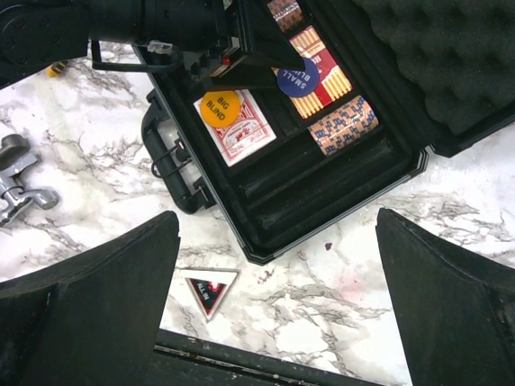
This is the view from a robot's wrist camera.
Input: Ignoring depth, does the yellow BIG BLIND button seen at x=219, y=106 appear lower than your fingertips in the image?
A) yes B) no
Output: B
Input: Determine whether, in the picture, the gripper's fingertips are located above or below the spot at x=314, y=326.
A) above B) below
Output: A
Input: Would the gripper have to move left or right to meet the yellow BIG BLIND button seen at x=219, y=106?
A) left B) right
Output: A
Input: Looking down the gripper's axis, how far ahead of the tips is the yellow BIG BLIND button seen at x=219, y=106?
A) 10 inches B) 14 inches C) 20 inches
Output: A
